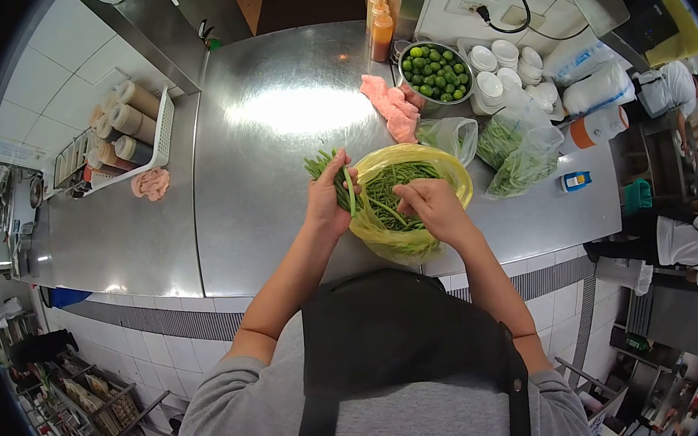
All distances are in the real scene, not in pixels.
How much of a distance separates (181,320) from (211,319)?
30.2 cm

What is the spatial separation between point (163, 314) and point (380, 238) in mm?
1965

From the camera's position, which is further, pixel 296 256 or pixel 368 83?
pixel 368 83

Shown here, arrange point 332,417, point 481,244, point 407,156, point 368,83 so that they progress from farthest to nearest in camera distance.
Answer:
1. point 368,83
2. point 407,156
3. point 481,244
4. point 332,417

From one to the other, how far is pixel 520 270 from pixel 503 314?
4.899 ft

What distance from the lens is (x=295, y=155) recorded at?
22.60 inches

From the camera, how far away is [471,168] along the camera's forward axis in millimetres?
596

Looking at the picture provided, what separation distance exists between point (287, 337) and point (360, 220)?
0.268 metres

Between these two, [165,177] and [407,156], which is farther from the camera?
[165,177]

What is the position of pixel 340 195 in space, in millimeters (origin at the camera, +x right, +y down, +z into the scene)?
(-13, -35, 397)

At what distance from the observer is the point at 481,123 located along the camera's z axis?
56.3 cm

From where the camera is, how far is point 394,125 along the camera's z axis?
540 mm

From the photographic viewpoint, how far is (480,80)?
0.494 m

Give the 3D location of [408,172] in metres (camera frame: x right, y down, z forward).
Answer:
(0.124, -0.095, 0.520)

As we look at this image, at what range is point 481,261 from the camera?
1.058 ft

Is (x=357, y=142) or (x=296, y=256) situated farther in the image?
(x=357, y=142)

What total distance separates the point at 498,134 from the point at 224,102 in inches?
27.77

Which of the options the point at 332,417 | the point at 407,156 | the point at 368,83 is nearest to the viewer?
the point at 332,417

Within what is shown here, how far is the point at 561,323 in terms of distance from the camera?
135.6cm

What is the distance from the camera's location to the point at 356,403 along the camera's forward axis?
0.171 meters

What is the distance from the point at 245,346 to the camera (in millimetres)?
315

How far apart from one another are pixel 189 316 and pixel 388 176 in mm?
1779

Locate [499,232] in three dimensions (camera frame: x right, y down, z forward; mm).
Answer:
(382, 35, 569)
